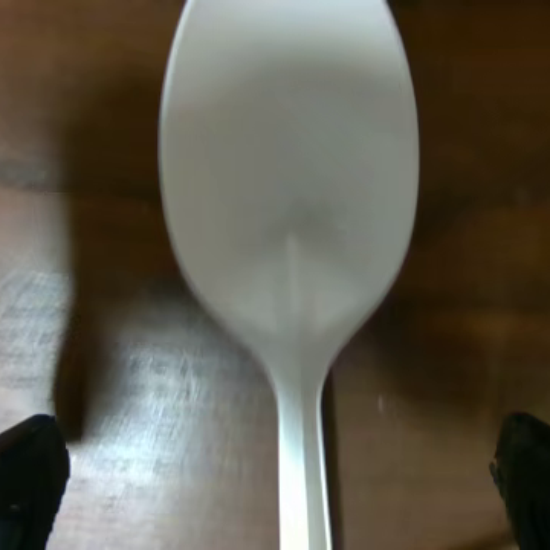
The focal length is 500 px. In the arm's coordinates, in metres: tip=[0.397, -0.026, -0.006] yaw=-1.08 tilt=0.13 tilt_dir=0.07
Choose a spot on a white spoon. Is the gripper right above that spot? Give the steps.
White spoon: pixel (292, 138)
Spot straight below the gripper: (269, 434)
Error right in the picture: about 0.003 m
Error up in the picture: about 0.059 m
Picture right, in the arm's axes = (cos(yaw), sin(yaw)) = (cos(-1.08), sin(-1.08)) = (0.471, -0.882)
Picture up, in the arm's axes = (-sin(yaw), cos(yaw)) = (0.882, 0.471)
Move = error right * picture right + error up * picture up = 0.003 * (0.471, -0.882) + 0.059 * (0.882, 0.471) = (0.053, 0.025) m
New position = tip + move = (0.397, -0.026) + (0.053, 0.025) = (0.450, -0.001) m
Distance to move = sqrt(0.053^2 + 0.025^2) = 0.059 m
Lined up (within 0.02 m)? 0.059 >= 0.02, so no
